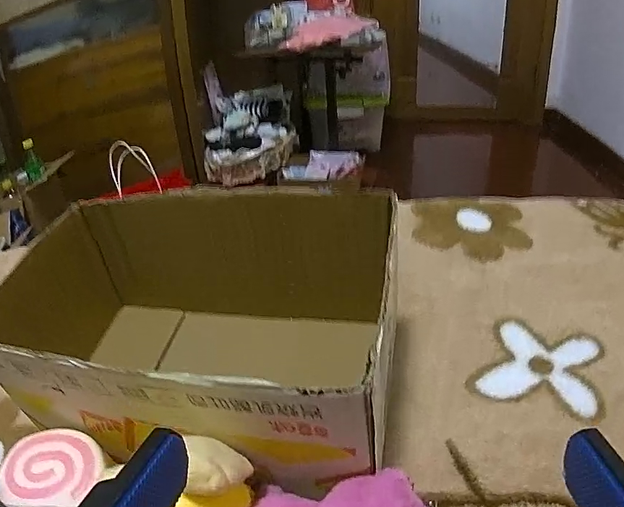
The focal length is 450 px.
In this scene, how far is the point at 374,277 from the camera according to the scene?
0.960 ft

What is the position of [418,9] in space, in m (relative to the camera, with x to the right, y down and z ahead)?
(0.407, -1.050, 1.657)

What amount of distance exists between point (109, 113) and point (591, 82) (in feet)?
6.18

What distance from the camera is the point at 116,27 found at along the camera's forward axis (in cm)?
121.5

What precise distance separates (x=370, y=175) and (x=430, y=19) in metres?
0.84

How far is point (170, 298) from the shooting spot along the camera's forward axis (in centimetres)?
35.2

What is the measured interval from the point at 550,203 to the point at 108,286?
0.45 metres

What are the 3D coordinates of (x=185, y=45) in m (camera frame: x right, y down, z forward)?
(-0.383, -0.609, 1.172)

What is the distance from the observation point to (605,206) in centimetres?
42.8

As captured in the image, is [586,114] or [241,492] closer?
[241,492]

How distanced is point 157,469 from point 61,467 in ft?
0.55

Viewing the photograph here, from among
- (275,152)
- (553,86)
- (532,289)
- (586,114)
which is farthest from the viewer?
(553,86)

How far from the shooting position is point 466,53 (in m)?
1.82

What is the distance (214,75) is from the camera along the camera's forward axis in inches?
56.12

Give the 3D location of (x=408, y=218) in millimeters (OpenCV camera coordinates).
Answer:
(94, -36, 433)

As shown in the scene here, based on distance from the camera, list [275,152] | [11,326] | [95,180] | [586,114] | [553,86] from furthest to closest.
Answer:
[553,86], [586,114], [95,180], [275,152], [11,326]

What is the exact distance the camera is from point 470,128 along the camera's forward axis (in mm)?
1946

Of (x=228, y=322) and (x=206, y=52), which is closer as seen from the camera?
(x=228, y=322)

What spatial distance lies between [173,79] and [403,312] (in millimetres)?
1178

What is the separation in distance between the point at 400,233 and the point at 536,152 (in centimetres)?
164.2

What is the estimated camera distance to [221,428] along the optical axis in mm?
181

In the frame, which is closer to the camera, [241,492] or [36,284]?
[241,492]

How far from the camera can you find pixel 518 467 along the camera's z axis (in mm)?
211
